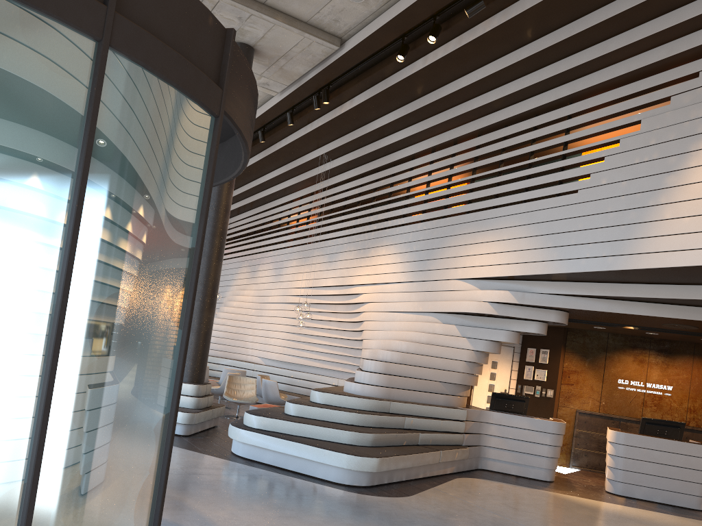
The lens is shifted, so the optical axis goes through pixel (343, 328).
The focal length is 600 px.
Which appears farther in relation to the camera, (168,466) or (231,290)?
(231,290)

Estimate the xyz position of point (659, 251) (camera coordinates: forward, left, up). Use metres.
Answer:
(6.62, -3.46, 0.85)

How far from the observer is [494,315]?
8951 mm

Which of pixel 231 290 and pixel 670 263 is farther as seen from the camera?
pixel 231 290

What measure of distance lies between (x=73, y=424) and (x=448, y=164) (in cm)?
908

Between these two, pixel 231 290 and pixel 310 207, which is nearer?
pixel 310 207

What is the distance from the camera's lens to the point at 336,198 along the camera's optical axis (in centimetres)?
1354

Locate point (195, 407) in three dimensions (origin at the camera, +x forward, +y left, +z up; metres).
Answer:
(8.90, 2.19, -1.17)

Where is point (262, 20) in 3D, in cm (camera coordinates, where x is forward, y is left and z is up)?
(860, 115, 439)

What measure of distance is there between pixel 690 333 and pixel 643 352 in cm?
176

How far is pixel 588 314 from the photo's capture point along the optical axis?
28.7 ft

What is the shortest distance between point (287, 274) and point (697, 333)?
9.09 m

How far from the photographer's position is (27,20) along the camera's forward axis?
1.86 meters

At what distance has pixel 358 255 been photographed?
1220 centimetres

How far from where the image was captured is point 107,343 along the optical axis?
216cm

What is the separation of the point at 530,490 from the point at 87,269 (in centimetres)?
739

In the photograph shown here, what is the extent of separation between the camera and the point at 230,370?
14004 millimetres

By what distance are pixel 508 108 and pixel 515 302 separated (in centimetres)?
287

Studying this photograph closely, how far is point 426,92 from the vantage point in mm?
9618

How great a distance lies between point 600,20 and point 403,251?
490 centimetres

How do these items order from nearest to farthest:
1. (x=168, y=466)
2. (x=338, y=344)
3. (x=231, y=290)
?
1. (x=168, y=466)
2. (x=338, y=344)
3. (x=231, y=290)

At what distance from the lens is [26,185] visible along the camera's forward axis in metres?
1.89

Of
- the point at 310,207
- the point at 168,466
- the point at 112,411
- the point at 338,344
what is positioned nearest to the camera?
the point at 112,411
